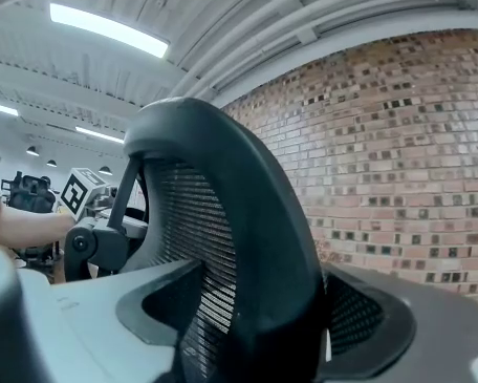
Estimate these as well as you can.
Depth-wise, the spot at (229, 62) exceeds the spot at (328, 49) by 0.42 meters.
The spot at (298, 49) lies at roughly 1.10 meters from the camera.
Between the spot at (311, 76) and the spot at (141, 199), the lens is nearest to the spot at (311, 76).
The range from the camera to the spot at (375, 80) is 0.63 meters.
